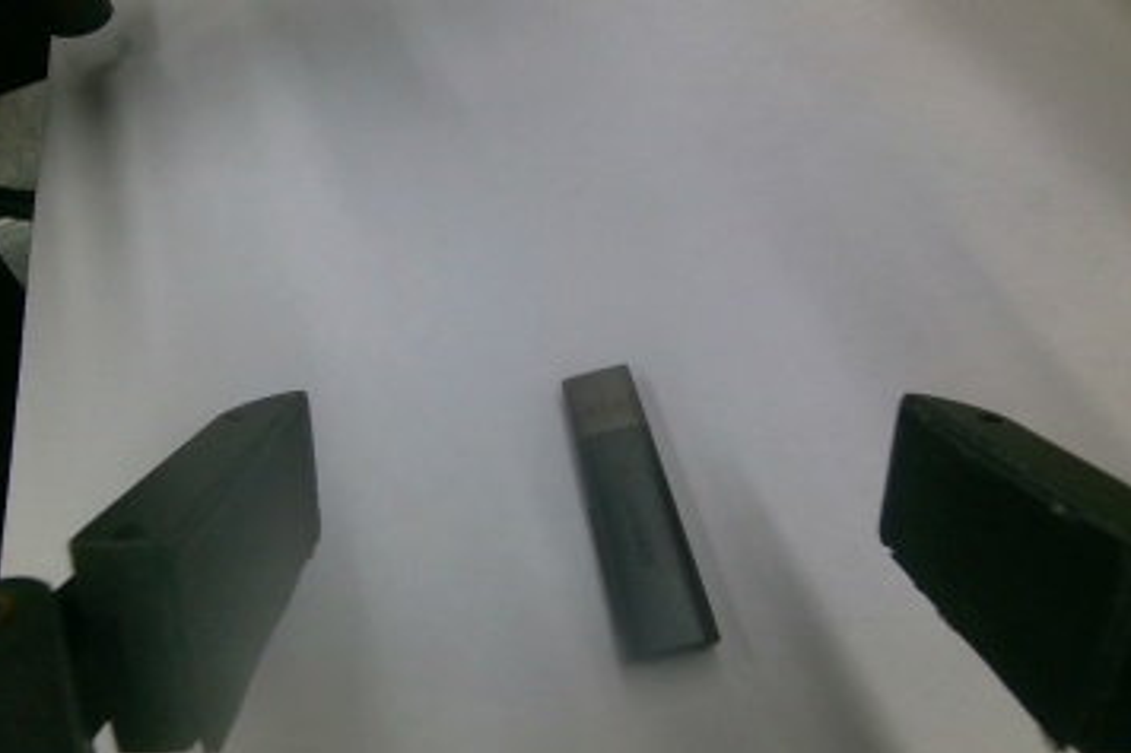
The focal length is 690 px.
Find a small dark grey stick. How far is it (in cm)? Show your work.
Position in the image: (643, 519)
Endpoints: (591, 371), (672, 655)
Size in the image = √((672 - 591)² + (655 - 371)²) = 295 px
Physical size ≈ 6.1 cm
Depth = focal length × physical size / size in the image = 690 × 6.1 / 295 = 14.3 cm
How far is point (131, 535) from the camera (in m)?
0.062
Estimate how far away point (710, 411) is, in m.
0.155
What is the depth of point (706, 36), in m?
0.209
